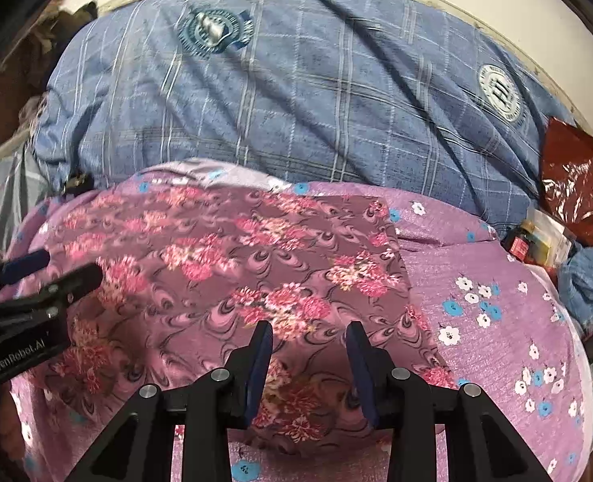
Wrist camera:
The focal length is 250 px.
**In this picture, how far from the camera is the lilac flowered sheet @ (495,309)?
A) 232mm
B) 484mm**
A

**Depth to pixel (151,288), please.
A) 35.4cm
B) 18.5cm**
B

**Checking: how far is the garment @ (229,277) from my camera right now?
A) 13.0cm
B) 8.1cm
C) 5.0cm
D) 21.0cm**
D

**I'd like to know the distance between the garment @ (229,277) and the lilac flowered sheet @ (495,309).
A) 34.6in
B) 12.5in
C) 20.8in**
B

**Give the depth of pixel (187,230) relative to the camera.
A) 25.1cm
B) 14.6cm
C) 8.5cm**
A

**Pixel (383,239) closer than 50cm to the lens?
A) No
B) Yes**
B

